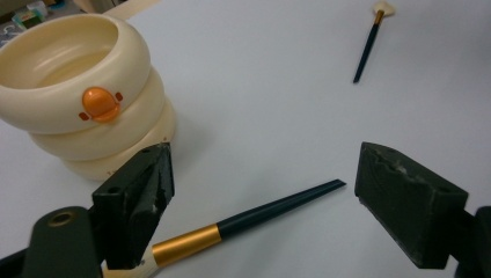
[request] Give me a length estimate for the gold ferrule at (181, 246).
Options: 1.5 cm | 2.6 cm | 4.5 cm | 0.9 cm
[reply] 4.5 cm
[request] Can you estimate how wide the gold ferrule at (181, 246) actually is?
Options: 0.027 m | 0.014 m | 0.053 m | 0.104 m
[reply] 0.014 m
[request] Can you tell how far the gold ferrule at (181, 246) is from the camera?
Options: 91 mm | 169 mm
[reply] 169 mm
